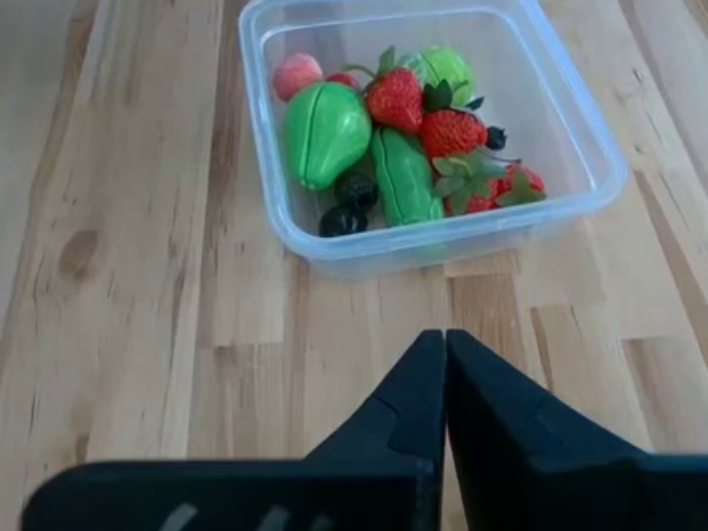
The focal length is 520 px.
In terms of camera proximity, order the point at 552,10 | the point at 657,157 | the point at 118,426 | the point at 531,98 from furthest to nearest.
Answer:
the point at 552,10 → the point at 657,157 → the point at 531,98 → the point at 118,426

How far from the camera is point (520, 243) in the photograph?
0.931ft

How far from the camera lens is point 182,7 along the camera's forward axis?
38.7 cm

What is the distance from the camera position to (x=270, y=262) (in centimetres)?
29.2

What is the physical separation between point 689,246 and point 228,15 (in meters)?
0.352

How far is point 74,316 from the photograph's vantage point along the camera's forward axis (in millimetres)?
277

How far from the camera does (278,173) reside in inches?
9.49

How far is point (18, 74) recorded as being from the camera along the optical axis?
1.158 ft

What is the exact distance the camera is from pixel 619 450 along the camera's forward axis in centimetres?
5.8

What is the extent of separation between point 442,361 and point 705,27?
1.498 ft

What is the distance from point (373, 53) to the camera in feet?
1.048

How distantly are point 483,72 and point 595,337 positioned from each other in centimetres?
18.4

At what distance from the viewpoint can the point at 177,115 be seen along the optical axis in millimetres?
339

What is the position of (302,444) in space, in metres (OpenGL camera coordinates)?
(-0.024, -0.085, -0.248)

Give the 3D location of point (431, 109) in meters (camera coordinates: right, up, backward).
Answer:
(0.047, 0.094, -0.308)

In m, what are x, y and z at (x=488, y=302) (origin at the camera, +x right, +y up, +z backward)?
(0.075, -0.020, -0.281)

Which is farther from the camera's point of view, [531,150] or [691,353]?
[531,150]

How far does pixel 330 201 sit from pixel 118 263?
0.121 meters

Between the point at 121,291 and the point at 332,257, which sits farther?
the point at 121,291

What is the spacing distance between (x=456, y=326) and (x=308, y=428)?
3.64 inches

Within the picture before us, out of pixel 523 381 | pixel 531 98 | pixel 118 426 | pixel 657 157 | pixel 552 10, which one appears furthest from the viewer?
pixel 552 10

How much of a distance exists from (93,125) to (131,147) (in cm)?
3.2

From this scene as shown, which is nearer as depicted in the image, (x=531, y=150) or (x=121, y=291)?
(x=121, y=291)
